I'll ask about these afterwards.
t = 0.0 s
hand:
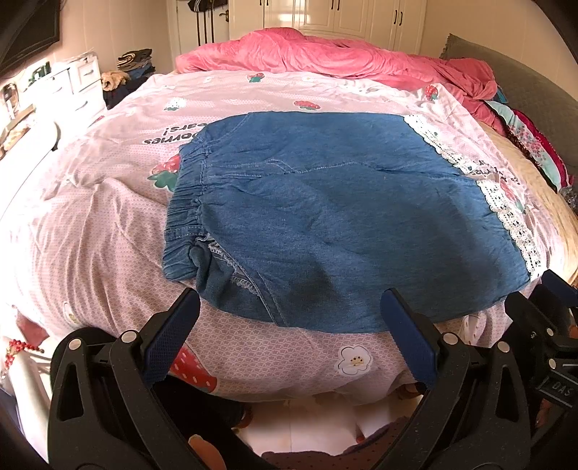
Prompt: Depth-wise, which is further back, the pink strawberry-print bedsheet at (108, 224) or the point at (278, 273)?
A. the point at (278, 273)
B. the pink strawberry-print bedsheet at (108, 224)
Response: B.

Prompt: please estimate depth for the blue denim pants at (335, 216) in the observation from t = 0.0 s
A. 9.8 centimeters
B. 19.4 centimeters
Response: B.

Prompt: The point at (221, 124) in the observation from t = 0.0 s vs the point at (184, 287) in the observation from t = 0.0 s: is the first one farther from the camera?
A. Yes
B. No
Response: A.

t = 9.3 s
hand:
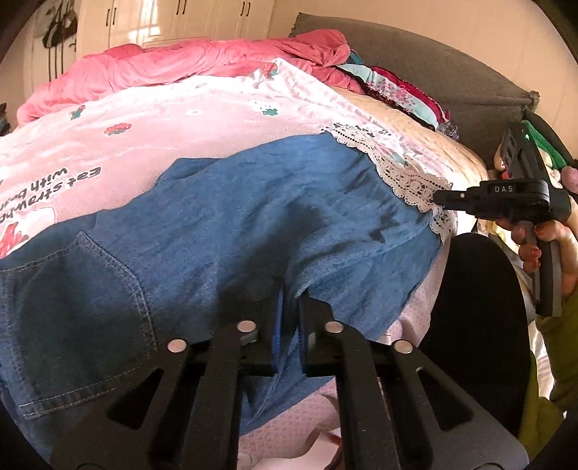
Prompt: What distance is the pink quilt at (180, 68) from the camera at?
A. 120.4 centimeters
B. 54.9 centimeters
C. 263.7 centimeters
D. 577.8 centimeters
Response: B.

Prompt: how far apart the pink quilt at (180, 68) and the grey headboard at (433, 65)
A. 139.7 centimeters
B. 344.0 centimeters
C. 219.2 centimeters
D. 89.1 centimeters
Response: A.

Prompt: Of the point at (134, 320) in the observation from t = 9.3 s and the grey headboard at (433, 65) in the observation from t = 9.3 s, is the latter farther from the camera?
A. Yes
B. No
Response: A.

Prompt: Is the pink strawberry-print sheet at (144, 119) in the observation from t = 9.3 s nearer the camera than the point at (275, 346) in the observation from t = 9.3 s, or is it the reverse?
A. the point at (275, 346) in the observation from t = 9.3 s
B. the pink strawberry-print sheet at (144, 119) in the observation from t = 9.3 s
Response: A.

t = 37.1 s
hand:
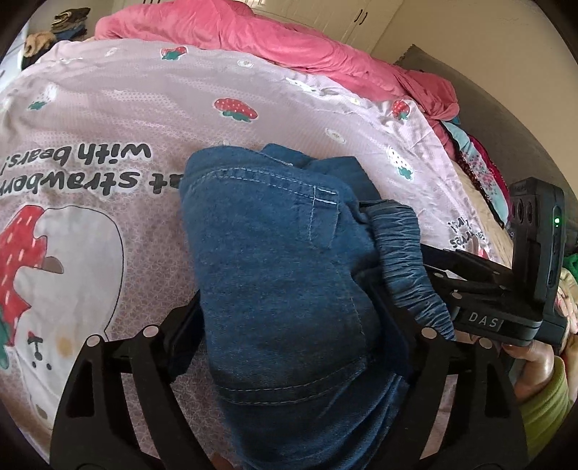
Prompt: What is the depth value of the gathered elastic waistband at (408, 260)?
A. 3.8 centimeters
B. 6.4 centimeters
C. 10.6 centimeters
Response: C.

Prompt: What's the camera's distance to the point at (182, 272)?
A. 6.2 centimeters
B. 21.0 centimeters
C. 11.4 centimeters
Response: C.

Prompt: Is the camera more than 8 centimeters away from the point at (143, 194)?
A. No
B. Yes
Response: B.

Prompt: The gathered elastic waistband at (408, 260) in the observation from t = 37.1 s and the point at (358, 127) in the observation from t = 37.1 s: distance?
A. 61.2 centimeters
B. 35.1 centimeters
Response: B.

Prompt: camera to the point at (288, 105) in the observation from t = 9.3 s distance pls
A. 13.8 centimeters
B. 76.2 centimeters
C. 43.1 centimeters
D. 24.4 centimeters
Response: C.

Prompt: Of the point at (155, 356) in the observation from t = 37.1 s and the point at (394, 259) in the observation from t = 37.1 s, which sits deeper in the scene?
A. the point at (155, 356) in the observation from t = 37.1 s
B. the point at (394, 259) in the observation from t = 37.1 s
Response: B.

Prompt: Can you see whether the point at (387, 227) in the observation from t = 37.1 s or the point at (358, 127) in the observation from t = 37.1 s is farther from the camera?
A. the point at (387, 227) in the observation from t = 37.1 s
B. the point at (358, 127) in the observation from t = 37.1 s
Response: B.

